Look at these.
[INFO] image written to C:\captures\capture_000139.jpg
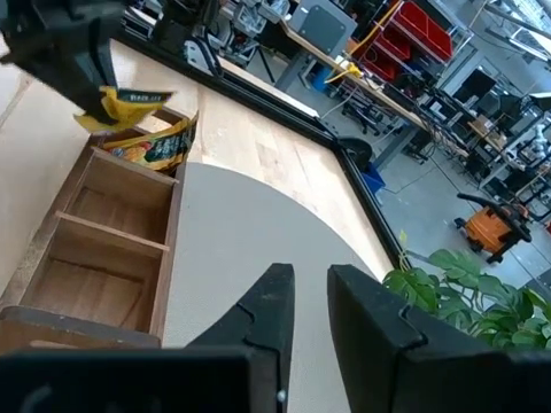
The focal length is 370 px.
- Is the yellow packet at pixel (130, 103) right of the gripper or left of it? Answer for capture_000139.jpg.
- Left
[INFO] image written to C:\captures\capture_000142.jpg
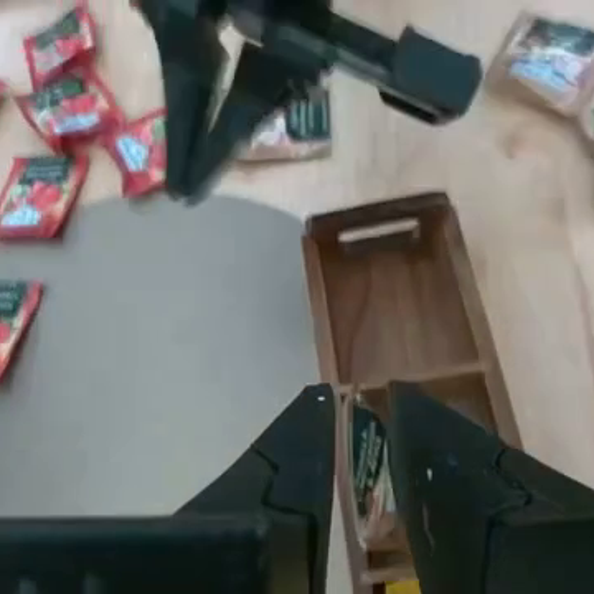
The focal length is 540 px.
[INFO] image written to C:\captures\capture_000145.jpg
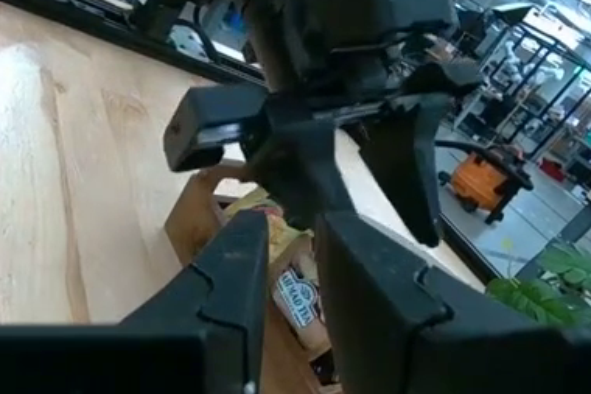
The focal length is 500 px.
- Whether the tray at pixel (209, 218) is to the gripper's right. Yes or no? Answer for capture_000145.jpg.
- No
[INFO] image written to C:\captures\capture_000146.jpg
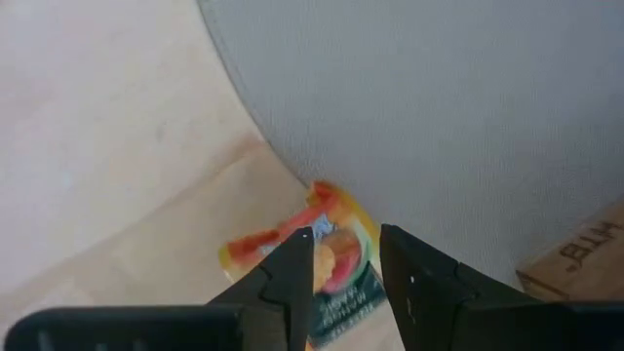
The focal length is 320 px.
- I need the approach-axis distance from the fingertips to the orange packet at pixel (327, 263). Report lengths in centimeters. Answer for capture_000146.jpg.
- About 2 cm
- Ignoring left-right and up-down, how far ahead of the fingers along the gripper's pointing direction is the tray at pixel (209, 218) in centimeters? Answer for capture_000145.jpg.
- About 19 cm
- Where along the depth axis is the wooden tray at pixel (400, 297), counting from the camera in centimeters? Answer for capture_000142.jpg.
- About 30 cm
